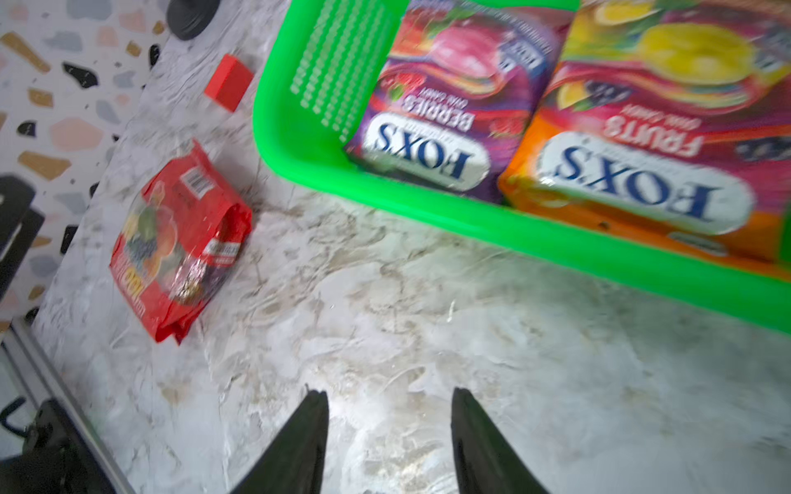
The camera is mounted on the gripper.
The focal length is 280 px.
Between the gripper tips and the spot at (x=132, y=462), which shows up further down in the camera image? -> the spot at (x=132, y=462)
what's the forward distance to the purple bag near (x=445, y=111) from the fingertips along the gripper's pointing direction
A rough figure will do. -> 156 mm
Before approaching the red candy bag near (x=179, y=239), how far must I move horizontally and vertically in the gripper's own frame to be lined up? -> left 219 mm, then down 35 mm
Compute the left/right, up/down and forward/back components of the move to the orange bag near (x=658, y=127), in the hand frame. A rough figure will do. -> right 150 mm, then up 74 mm, then forward 105 mm
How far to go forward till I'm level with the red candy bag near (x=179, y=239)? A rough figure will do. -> 194 mm
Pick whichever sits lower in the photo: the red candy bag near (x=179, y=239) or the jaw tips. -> the jaw tips
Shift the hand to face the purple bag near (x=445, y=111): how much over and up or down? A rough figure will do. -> right 37 mm, then up 80 mm
